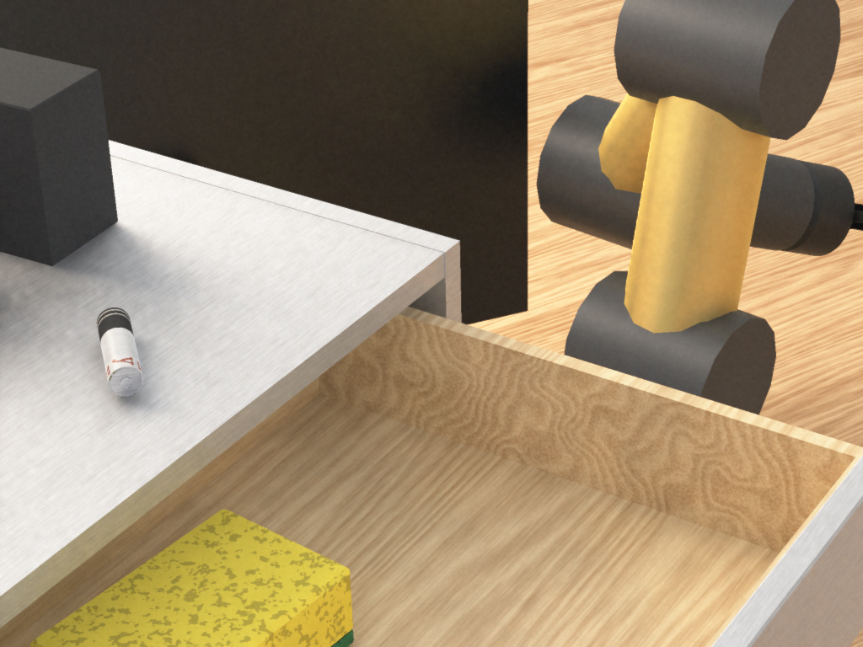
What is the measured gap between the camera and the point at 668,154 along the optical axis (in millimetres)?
1278

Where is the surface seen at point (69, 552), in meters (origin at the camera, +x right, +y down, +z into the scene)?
(-0.133, 0.084, 0.727)

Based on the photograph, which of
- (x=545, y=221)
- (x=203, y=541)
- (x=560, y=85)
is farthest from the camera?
(x=560, y=85)

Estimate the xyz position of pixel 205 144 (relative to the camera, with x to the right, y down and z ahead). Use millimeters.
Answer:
(-164, -130, 1433)

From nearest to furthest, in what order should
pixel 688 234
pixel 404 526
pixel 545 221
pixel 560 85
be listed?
pixel 404 526 → pixel 688 234 → pixel 545 221 → pixel 560 85

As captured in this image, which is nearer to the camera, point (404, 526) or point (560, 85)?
point (404, 526)

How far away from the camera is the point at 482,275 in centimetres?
158.1

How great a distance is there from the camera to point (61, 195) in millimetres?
897

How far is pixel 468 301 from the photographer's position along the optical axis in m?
1.588

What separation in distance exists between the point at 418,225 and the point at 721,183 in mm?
330

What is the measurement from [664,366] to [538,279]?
1.810 feet

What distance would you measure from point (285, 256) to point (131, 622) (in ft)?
0.689

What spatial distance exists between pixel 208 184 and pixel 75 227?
0.085 metres

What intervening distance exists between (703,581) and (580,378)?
105 mm

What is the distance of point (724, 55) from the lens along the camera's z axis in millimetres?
1225

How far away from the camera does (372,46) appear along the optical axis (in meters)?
1.446

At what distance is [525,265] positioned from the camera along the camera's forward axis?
1.593m

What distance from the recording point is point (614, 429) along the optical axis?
0.876 meters

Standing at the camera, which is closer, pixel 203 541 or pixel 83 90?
pixel 203 541

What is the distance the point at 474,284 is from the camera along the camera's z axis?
5.192 feet

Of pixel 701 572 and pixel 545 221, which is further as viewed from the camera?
pixel 545 221

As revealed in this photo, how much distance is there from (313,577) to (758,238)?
0.784m

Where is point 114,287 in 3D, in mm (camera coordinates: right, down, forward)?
(-143, -16, 887)
